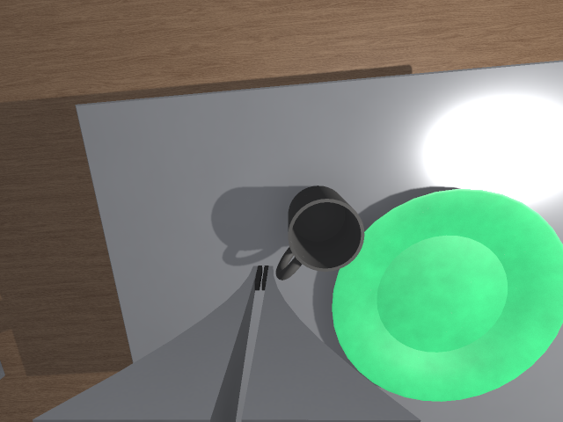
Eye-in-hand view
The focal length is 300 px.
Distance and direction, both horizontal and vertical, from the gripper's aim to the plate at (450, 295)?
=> 20.9 centimeters right / 11.6 centimeters down
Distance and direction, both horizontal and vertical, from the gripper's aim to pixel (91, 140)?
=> 20.0 centimeters left / 6.4 centimeters up
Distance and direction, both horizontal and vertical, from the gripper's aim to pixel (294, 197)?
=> 2.2 centimeters right / 0.1 centimeters up
